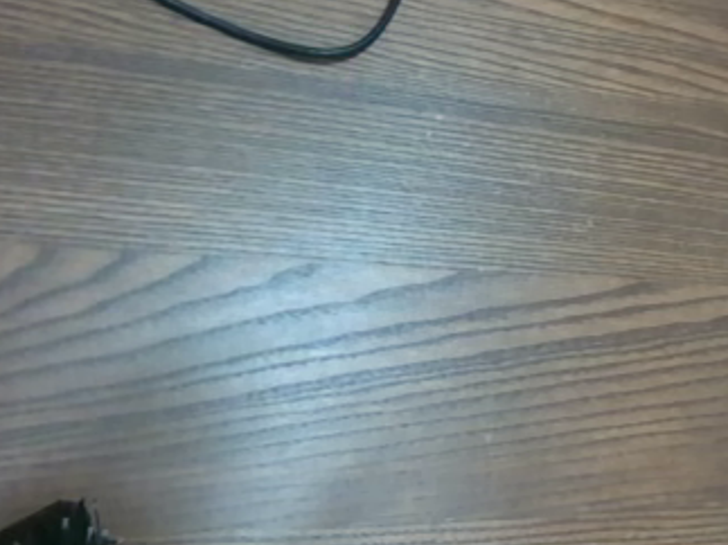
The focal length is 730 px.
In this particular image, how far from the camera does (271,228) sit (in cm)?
34.7

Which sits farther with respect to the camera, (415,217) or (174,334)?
(415,217)

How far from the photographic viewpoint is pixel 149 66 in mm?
347

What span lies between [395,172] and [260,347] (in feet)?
0.352

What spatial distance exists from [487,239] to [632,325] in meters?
0.093

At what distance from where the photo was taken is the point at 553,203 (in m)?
0.379

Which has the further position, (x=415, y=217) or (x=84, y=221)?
(x=415, y=217)

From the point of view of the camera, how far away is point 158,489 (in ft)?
1.046

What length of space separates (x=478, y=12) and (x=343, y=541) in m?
0.276

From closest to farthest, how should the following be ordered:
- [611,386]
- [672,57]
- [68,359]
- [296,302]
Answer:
[68,359], [296,302], [611,386], [672,57]

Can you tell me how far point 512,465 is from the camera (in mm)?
352

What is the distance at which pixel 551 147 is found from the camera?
1.261ft

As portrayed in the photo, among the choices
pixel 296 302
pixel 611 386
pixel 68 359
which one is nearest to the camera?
pixel 68 359

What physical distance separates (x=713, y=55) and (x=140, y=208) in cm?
33.3

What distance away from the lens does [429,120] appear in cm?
37.2

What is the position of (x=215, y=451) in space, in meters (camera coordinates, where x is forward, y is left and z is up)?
(0.326, 0.063, -0.078)

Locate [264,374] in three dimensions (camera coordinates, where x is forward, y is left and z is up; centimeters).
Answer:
(33.5, 4.3, -4.6)

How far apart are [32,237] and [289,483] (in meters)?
0.150

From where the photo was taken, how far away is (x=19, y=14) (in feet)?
1.113

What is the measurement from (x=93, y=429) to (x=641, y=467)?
0.262m

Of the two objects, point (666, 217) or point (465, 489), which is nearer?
point (465, 489)

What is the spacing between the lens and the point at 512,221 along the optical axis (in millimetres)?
373

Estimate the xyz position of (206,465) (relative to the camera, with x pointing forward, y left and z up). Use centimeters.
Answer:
(32.4, 6.7, -8.3)
